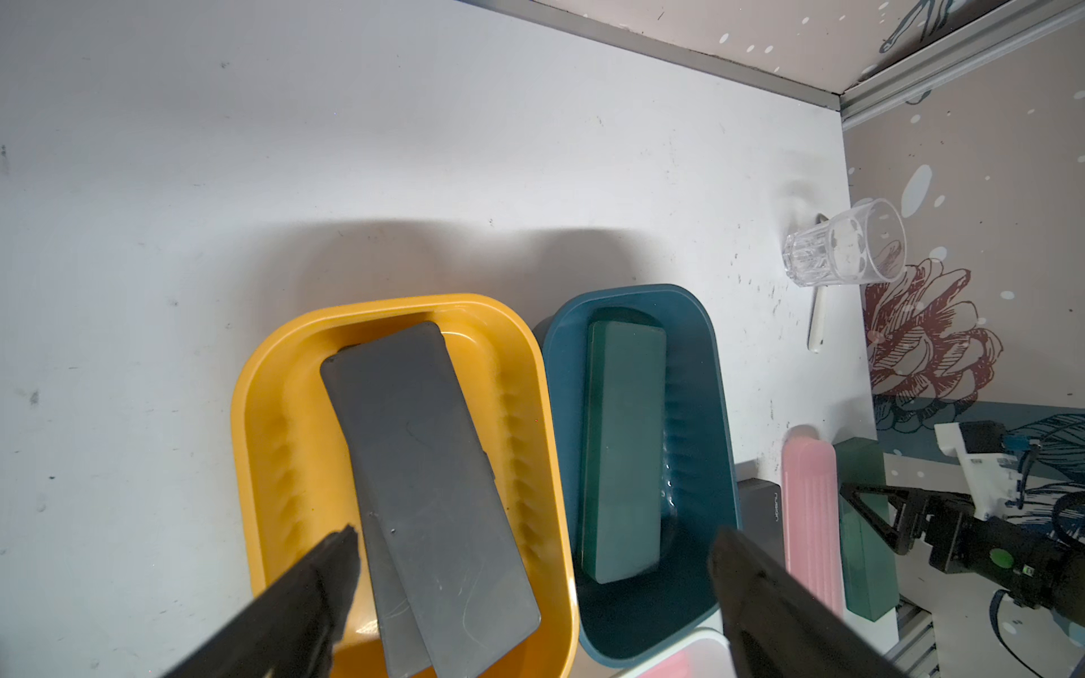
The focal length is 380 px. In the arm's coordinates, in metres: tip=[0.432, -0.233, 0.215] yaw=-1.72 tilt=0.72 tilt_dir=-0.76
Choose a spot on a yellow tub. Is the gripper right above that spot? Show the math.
Yellow tub: at (252, 422)
Where the gripper would land: (428, 449)
Error right in the picture ≈ -0.084 m
Error up in the picture ≈ 0.019 m
Picture right, in the arm's axes = (cos(yaw), sin(yaw)) = (cos(-1.72), sin(-1.72)) = (-0.149, -0.989)
Picture up, in the arm's axes = (-sin(yaw), cos(yaw)) = (0.989, -0.149)
Move = error right × picture right + error up × picture up = -0.084 × (-0.149, -0.989) + 0.019 × (0.989, -0.149) = (0.031, 0.080) m
Goal = tip + move = (0.432, -0.233) + (0.031, 0.080) = (0.463, -0.153) m
Distance to move = √(0.031² + 0.080²) = 0.086 m
Lined up (within 0.02 m)? 0.086 ≥ 0.02, so no
